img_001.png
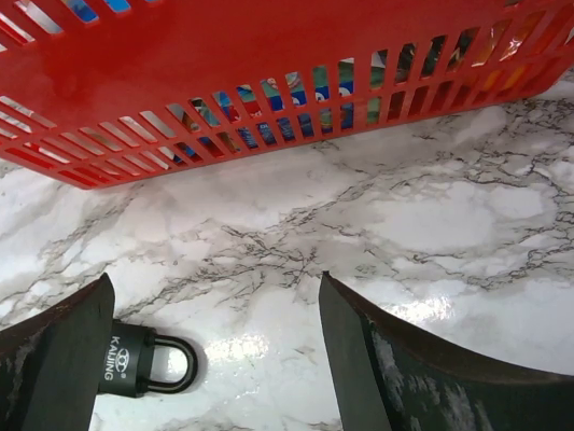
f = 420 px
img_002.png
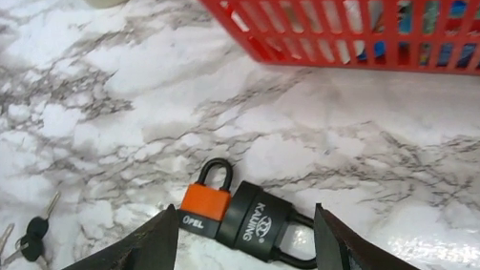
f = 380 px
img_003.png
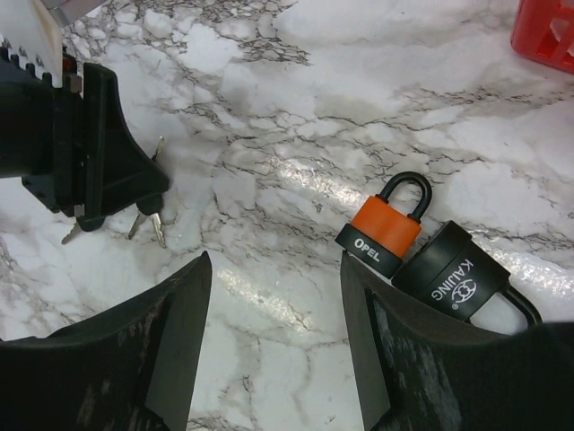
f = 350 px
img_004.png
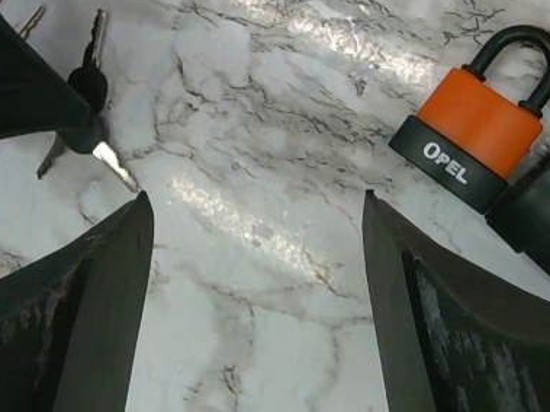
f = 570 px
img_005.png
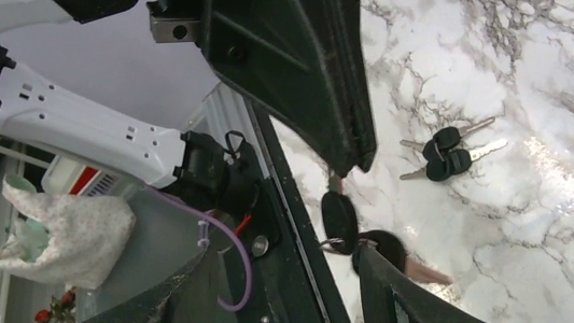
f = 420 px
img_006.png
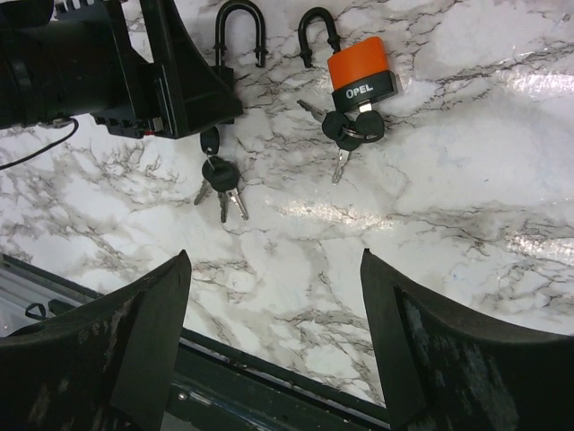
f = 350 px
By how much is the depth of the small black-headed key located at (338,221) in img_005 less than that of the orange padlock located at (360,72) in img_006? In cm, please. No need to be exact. 10 cm
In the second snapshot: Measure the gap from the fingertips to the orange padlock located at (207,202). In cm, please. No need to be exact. 18 cm
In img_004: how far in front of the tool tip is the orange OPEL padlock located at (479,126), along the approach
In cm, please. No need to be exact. 6 cm
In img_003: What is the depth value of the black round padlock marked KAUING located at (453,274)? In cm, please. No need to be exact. 22 cm
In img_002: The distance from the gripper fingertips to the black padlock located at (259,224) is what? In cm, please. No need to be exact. 15 cm
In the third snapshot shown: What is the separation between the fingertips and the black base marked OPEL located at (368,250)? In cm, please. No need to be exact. 10 cm
